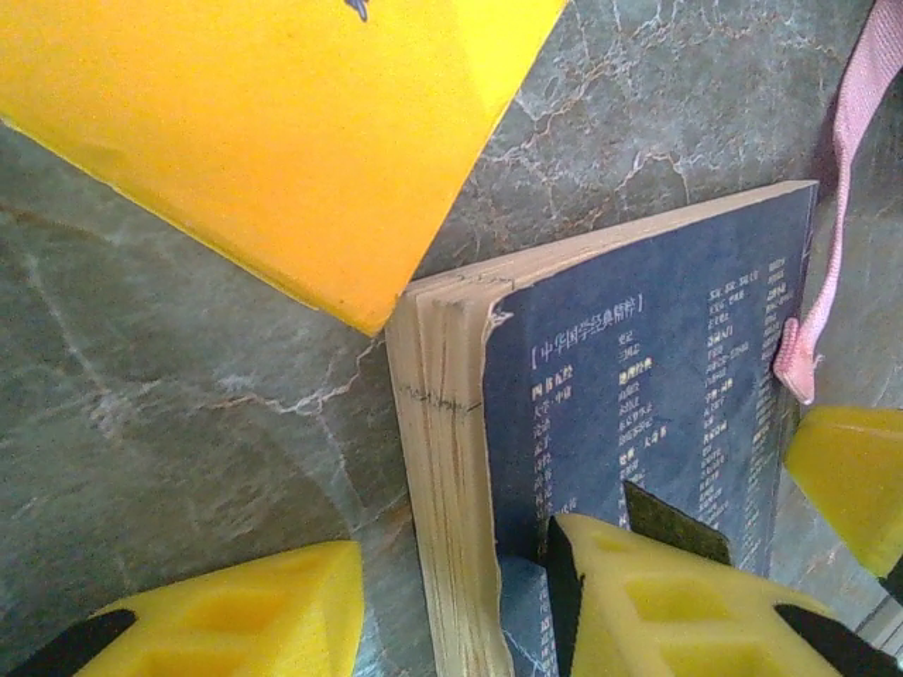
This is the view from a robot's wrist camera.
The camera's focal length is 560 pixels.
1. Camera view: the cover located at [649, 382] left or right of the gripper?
right
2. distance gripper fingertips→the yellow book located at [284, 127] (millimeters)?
70 mm
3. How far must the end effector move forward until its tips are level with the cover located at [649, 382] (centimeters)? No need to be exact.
2 cm
